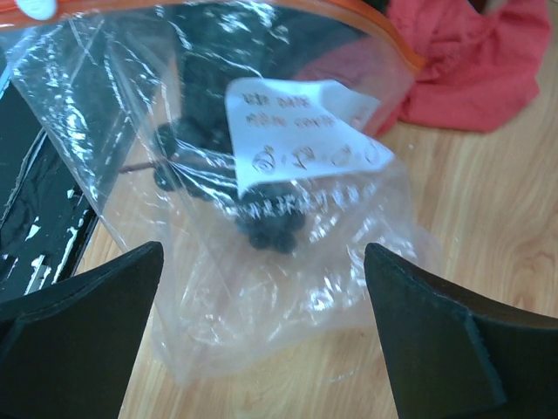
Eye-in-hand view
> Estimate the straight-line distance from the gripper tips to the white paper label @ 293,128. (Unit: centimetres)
It's 5.6 centimetres.
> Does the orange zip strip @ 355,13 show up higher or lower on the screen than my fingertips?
In the camera image, the orange zip strip @ 355,13 appears higher than the fingertips.
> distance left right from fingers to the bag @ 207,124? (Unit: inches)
1.2 inches left, roughly.
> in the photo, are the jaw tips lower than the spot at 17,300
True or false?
False.
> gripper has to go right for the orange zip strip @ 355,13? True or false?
True
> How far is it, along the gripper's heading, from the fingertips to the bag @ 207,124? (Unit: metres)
The bag @ 207,124: 0.067 metres.
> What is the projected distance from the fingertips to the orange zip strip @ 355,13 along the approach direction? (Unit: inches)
Close to 3.2 inches.
